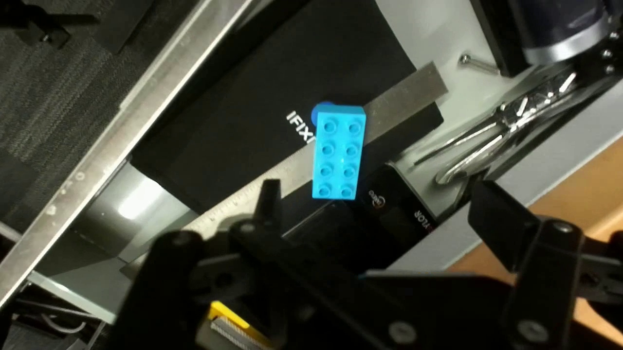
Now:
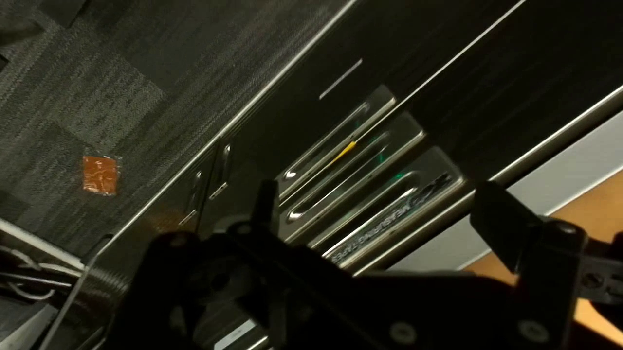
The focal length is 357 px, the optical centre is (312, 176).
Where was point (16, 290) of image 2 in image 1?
[48, 323]
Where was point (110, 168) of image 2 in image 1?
hidden
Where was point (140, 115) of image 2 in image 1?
hidden
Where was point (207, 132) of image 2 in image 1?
hidden
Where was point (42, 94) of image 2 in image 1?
[90, 125]
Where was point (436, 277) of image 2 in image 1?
on the gripper
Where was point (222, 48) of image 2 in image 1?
hidden
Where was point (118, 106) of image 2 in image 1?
hidden
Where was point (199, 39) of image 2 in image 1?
hidden
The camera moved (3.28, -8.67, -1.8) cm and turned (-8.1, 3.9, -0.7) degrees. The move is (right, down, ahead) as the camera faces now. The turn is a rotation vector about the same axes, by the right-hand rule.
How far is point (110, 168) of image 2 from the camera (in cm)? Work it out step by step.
Match in image 1: hidden, so can't triangulate
Depth by eye ≈ 126.9 cm
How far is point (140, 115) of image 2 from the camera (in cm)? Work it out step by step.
Match in image 1: hidden, so can't triangulate
Depth by eye ≈ 118.9 cm
